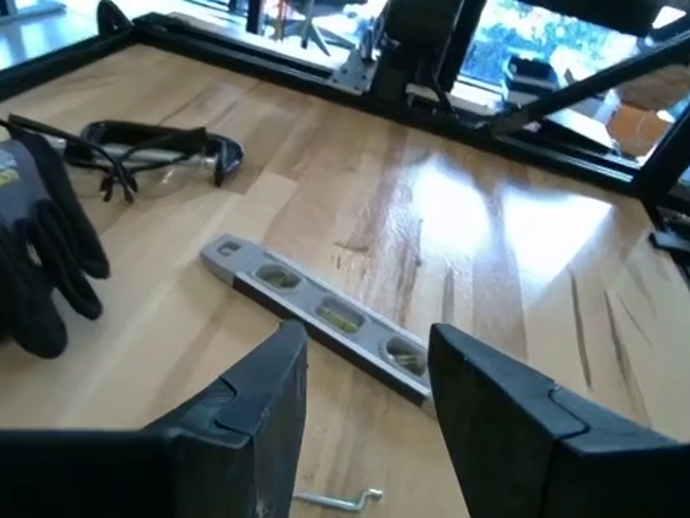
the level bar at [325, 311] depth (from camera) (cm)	32.8
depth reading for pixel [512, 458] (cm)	6.8
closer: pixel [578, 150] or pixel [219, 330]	pixel [219, 330]
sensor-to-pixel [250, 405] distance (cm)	6.6
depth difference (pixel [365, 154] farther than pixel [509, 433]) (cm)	48.2
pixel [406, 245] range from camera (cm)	43.4
